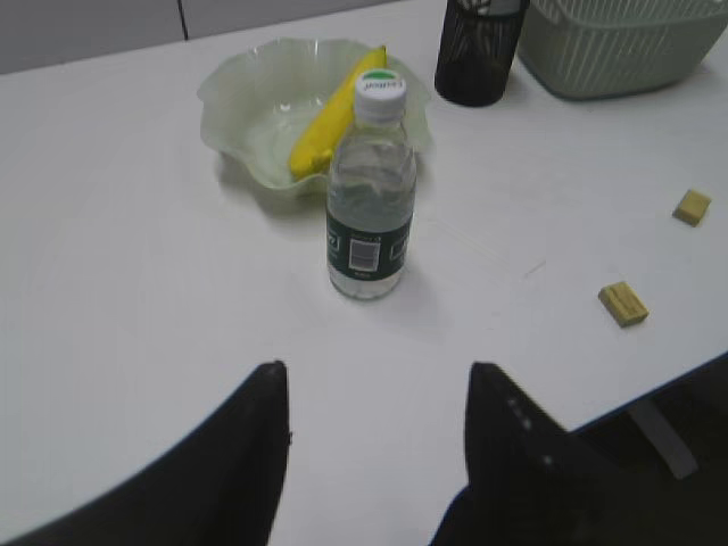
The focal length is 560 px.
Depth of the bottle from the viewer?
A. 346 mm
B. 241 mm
A
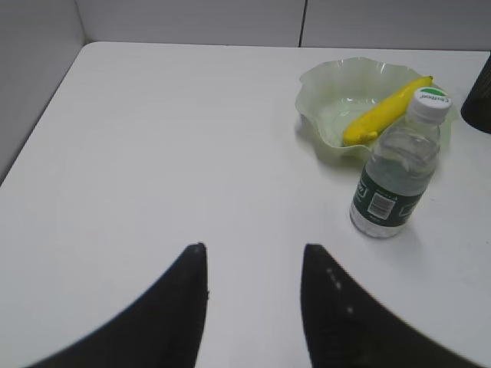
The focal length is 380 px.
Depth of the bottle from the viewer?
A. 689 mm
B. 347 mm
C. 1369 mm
B
